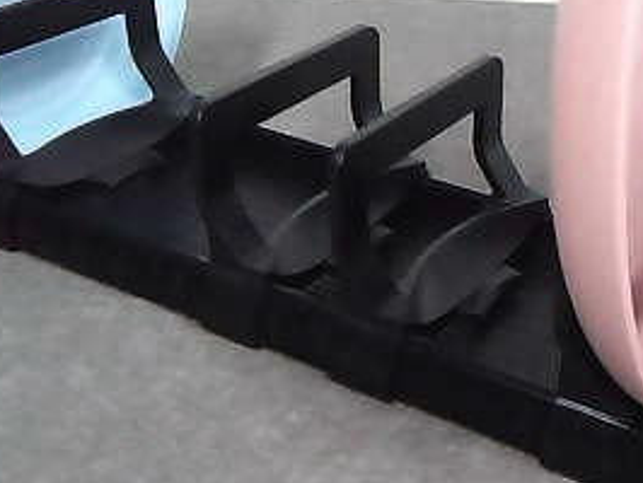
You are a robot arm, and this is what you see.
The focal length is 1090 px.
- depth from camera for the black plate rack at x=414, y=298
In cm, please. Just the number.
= 34.5
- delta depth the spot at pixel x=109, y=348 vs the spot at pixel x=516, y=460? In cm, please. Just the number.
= 5.0
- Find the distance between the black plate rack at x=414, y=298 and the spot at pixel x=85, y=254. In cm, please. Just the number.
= 12.8
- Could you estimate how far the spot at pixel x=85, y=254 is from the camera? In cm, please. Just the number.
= 40.3
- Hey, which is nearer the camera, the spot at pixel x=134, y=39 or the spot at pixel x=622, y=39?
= spot at pixel x=622, y=39
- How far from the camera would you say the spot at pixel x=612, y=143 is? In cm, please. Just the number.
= 24.2
